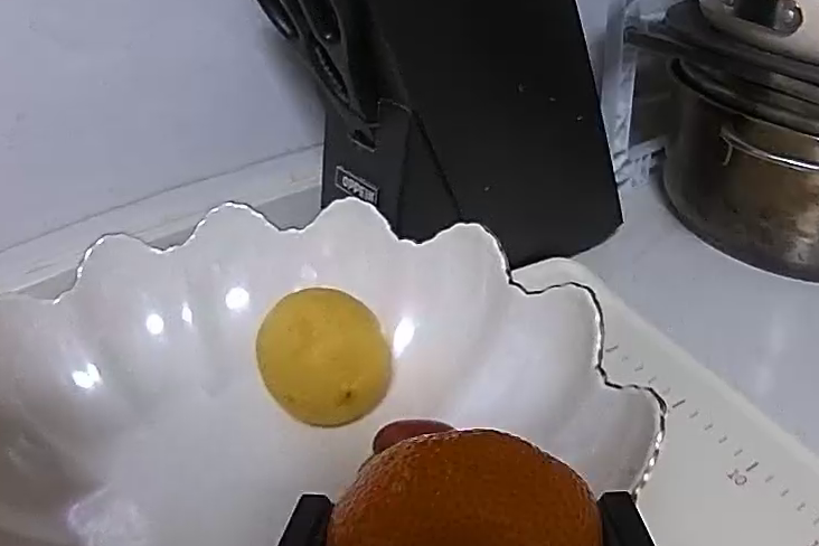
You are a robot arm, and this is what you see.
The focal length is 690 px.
Prompt: Is it wrong to say the knife block near 487,132 isn't to the right of the yellow fruit near 319,344?
Response: yes

Prompt: If we keep only the pixel columns to the left of the knife block near 487,132's center, is the yellow fruit near 319,344's center kept?
Response: yes

Prompt: If the robot was trying to centre the white scalloped bowl near 114,430, did its aim overshoot to the right?
Response: yes

